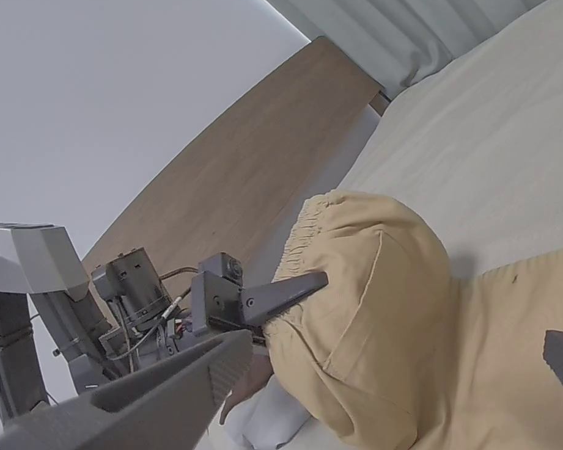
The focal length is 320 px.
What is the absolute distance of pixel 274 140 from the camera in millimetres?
1175

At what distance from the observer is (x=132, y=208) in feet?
3.291

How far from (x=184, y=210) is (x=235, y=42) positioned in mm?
759

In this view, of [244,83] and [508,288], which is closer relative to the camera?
[508,288]

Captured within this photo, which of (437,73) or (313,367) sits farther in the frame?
(437,73)

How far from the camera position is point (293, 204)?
114.1cm

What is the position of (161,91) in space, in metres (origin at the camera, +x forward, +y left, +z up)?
(1.150, 0.472, 0.471)

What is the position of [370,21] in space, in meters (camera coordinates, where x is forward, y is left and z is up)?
(1.108, -0.316, 0.837)

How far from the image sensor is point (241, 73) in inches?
49.46

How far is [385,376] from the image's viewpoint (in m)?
0.225

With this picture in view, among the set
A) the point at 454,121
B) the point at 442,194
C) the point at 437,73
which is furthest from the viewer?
the point at 437,73

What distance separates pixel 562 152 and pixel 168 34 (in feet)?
4.598

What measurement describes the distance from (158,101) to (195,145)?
247 mm

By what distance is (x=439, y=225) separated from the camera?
45.6 cm

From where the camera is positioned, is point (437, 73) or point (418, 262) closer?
point (418, 262)

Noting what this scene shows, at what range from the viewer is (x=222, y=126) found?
1.132 metres

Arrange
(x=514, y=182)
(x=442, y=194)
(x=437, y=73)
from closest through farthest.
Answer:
1. (x=514, y=182)
2. (x=442, y=194)
3. (x=437, y=73)

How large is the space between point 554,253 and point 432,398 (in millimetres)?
173

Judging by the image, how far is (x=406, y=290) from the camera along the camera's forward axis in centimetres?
25.0

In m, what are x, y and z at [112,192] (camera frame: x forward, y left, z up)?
(1.048, 0.559, 0.092)

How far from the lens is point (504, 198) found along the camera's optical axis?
35.0 centimetres

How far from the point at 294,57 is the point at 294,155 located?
46.0 centimetres

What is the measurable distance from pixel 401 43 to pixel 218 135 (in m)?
0.817
